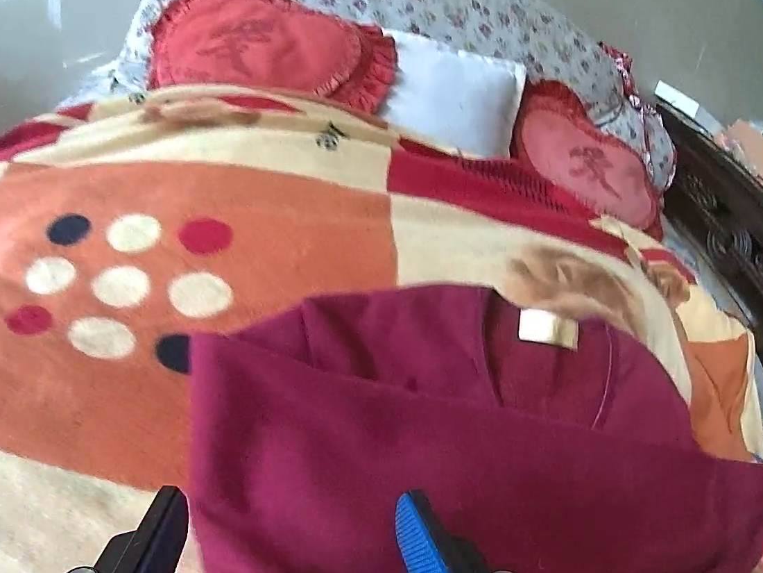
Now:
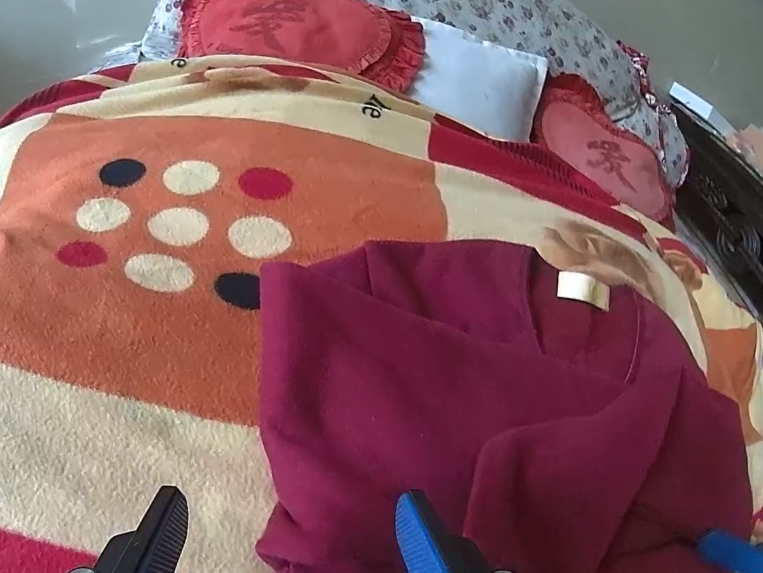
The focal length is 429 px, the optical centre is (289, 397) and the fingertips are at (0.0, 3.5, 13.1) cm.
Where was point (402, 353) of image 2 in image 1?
[334, 422]
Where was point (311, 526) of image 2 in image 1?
out of view
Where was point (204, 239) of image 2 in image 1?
[145, 299]
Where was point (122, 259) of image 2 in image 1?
[66, 324]
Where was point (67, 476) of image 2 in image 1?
[18, 545]
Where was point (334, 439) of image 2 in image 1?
[257, 519]
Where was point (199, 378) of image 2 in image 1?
[137, 449]
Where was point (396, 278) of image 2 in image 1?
[336, 335]
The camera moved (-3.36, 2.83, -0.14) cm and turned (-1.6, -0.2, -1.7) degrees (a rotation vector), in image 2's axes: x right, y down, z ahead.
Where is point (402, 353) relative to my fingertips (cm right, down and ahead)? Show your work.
Match in image 1: (334, 422)
Lens distortion: small
Without the rotation = (334, 422) rotated by (1.6, 0.2, 1.7) degrees = (335, 411)
Parallax in x = 335 - 402 = -67 px
Pixels from centre = 335 - 289 = 46 px
Depth = (focal length · move right - pixels from centre · move ahead) / parallax = (429 · (-3.36) - 46 · (-0.14)) / (-67) = (-1441.44 - (-6.44)) / (-67) = -1435 / (-67) = 21.4 cm
Right of the camera ≈ 5.8 cm
Down from the camera ≈ -2.2 cm
From the fingertips = (right, down, depth) - fingertips = (5.8, -2.2, 21.4) - (0.0, 3.5, 13.1) = (5.8, -5.7, 8.3) cm
Between the fingers? no
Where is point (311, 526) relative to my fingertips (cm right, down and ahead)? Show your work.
Match in image 1: out of view, so can't triangulate
Depth by eye ≈ 15.9 cm
Right of the camera ≈ 0.9 cm
Down from the camera ≈ 5.0 cm
From the fingertips = (right, down, depth) - fingertips = (0.9, 5.0, 15.9) - (0.0, 3.5, 13.1) = (0.9, 1.5, 2.8) cm
Between the fingers? no
